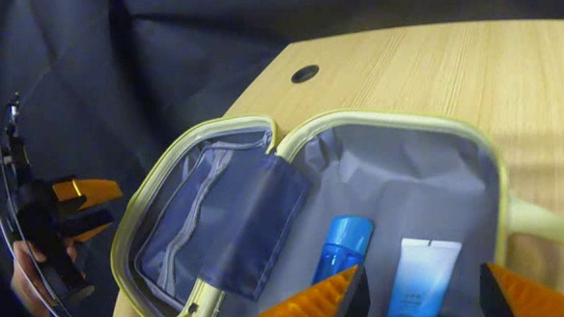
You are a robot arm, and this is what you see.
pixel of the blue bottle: (343, 246)
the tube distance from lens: 186 millimetres.
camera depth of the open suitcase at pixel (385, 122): 256 millimetres.
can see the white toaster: No.
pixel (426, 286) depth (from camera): 191 millimetres.
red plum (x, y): No red plum in this image.
